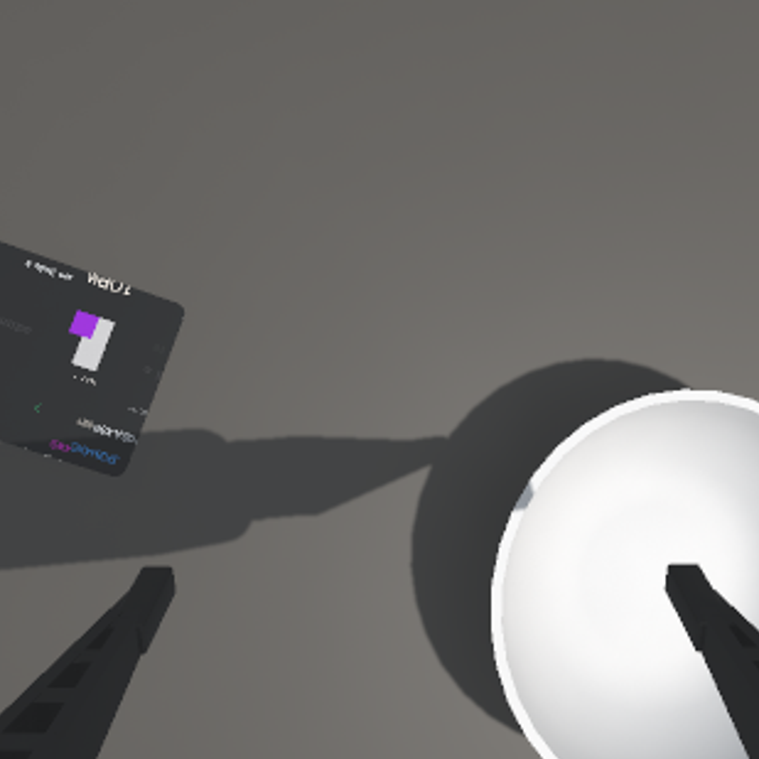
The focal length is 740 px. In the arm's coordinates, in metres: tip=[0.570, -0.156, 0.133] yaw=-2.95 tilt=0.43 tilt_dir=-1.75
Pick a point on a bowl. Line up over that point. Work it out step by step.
Bowl: at (615, 617)
Where the gripper would land: (384, 528)
Gap right in the image ≈ 0.073 m
Gap up in the image ≈ -0.029 m
Image right, in the arm's axes = (cos(yaw), sin(yaw)) = (cos(-2.95), sin(-2.95)) = (-0.982, -0.190)
Image up, in the arm's axes = (-sin(yaw), cos(yaw)) = (0.190, -0.982)
Move = gap right × image right + gap up × image up = 0.073 × (-0.982, -0.190) + (-0.029) × (0.190, -0.982) = (-0.077, 0.015) m
Target = tip + move = (0.570, -0.156) + (-0.077, 0.015) = (0.493, -0.141) m
Distance to move = √((-0.077)² + 0.015²) = 0.078 m
Lined up before moving (within 0.02 m)? 0.078 ≥ 0.02, so no
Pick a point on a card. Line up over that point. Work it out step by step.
Card: at (3, 342)
Where the gripper would land: (384, 528)
Gap right in the image ≈ -0.110 m
Gap up in the image ≈ 0.056 m
Image right, in the arm's axes = (cos(yaw), sin(yaw)) = (cos(-2.95), sin(-2.95)) = (-0.982, -0.190)
Image up, in the arm's axes = (-sin(yaw), cos(yaw)) = (0.190, -0.982)
Move = gap right × image right + gap up × image up = -0.110 × (-0.982, -0.190) + 0.056 × (0.190, -0.982) = (0.119, -0.034) m
Target = tip + move = (0.570, -0.156) + (0.119, -0.034) = (0.689, -0.190) m
Distance to move = √(0.119² + (-0.034)²) = 0.124 m
Lined up before moving (within 0.02 m)? 0.124 ≥ 0.02, so no
